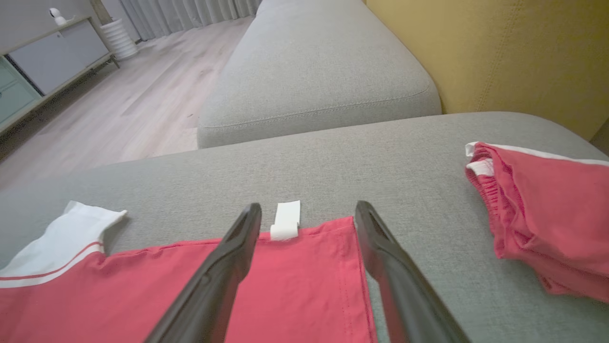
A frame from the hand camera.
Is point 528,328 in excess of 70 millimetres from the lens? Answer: yes
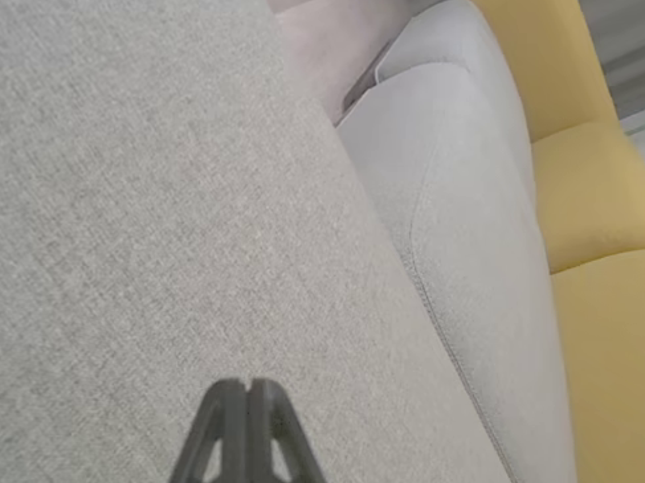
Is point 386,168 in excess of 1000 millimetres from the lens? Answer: no
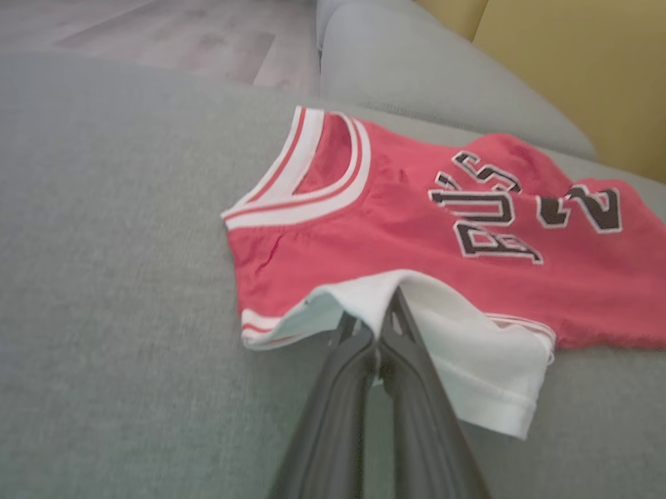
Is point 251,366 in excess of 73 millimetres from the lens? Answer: yes
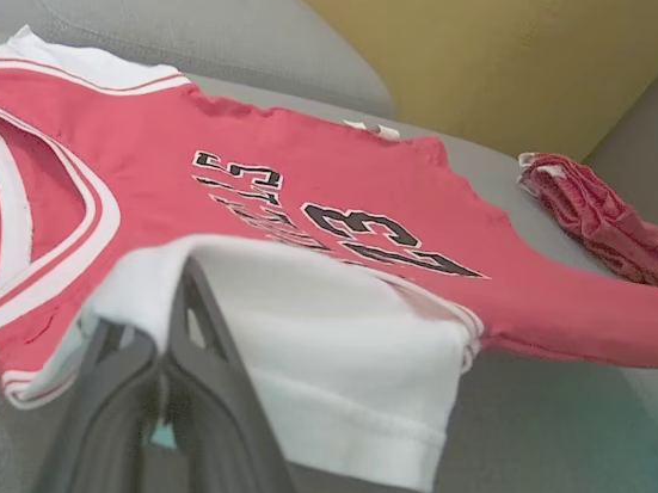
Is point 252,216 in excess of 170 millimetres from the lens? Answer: yes
